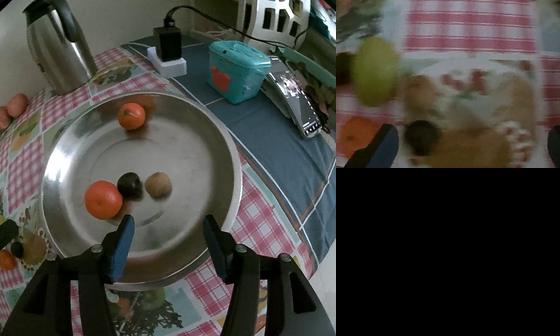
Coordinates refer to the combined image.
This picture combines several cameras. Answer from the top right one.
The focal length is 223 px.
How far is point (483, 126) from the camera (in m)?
0.177
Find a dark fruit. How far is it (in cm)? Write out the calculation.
Position in the image: (422, 136)
Opposite edges: (407, 124), (434, 148)
Size in the image = √((434 - 407)² + (148 - 124)²) = 36 px
True size ≈ 2.7 cm
Depth = focal length × true size / size in the image = 223 × 2.7 / 36 = 16.7 cm
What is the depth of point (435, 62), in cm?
19.2
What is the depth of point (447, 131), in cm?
17.4
